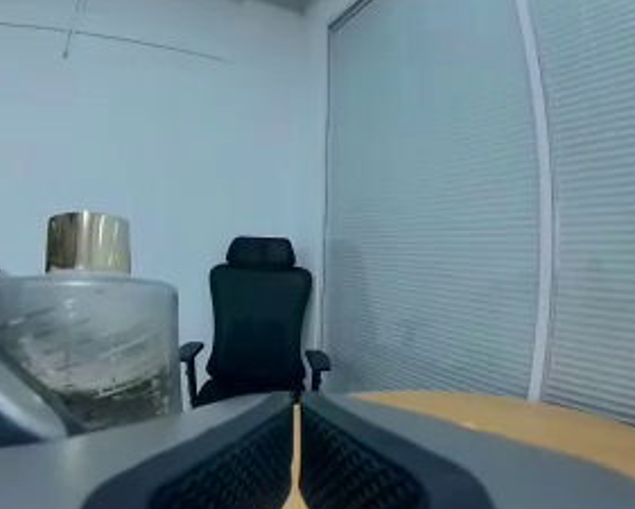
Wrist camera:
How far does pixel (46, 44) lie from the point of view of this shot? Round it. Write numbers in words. one hundred twenty centimetres
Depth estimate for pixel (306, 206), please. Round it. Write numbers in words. one hundred eighty-four centimetres
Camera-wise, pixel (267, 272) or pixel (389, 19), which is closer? pixel (389, 19)
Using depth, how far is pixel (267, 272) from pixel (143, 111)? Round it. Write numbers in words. one hundred two centimetres
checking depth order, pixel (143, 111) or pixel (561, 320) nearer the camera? pixel (561, 320)
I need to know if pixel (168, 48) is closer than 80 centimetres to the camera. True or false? false
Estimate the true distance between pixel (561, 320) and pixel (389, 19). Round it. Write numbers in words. one hundred thirty-four centimetres
